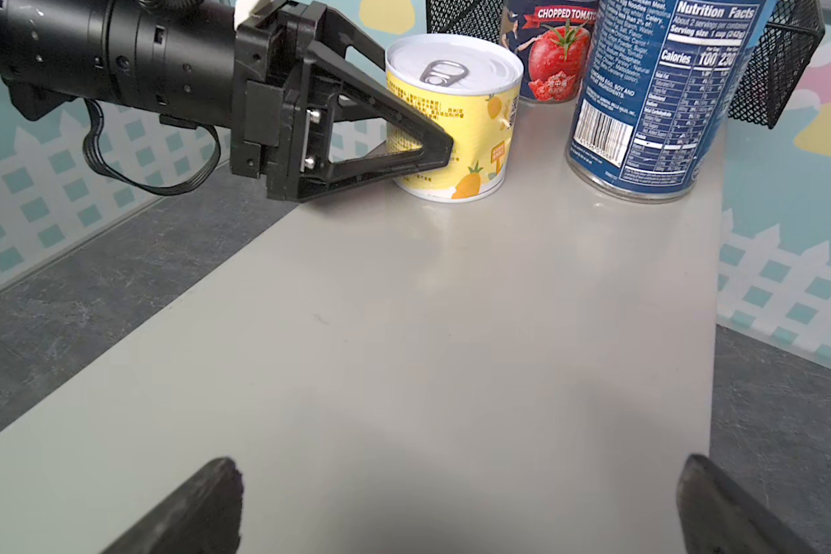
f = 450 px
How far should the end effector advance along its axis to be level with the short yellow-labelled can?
around 16.3 cm
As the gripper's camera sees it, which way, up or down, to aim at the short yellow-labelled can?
up
